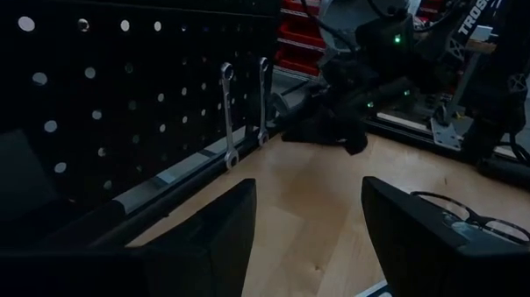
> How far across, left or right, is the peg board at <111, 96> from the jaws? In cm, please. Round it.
15 cm left.
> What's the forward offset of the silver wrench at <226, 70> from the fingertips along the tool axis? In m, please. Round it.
0.26 m.
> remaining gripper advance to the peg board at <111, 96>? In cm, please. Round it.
12 cm.
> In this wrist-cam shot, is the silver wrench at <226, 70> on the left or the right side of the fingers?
Left.
